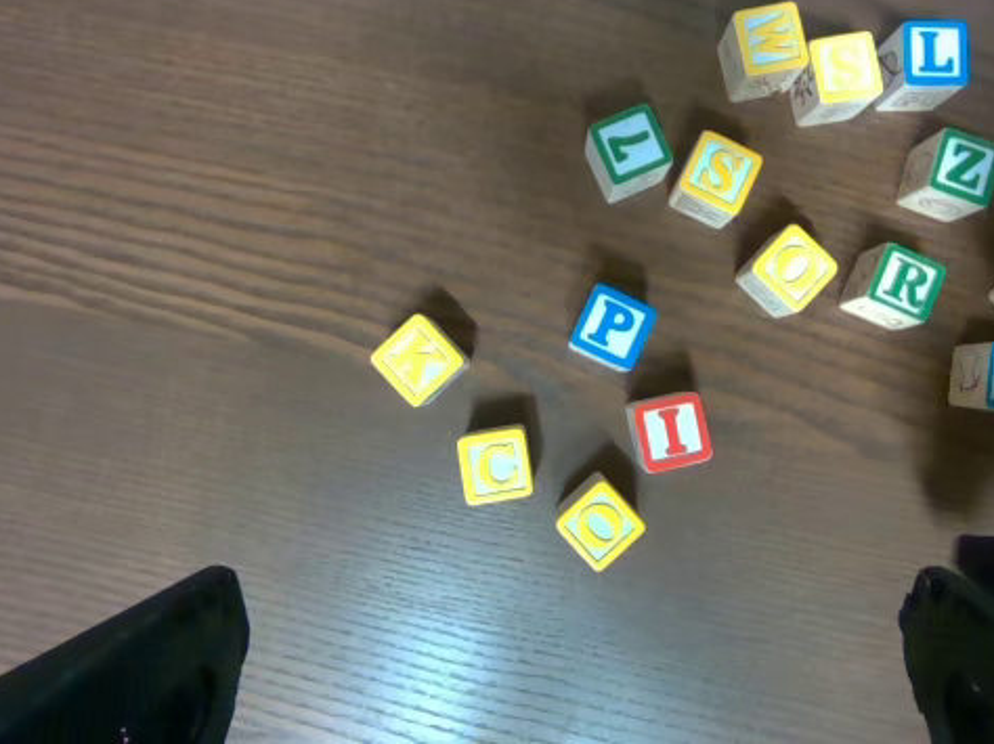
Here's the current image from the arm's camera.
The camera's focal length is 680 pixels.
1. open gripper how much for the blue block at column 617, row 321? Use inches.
Measured across, the blue block at column 617, row 321 comes to 1.2in.
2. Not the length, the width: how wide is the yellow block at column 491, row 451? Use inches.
The yellow block at column 491, row 451 is approximately 1.2in in width.
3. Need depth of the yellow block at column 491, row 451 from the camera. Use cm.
The camera sees the yellow block at column 491, row 451 at a depth of 29.6cm.
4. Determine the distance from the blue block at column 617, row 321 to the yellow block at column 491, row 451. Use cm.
As the crow flies, the blue block at column 617, row 321 to the yellow block at column 491, row 451 is 7.9cm.
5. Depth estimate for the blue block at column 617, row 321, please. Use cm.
The blue block at column 617, row 321 has a depth from the camera of 29.9cm.
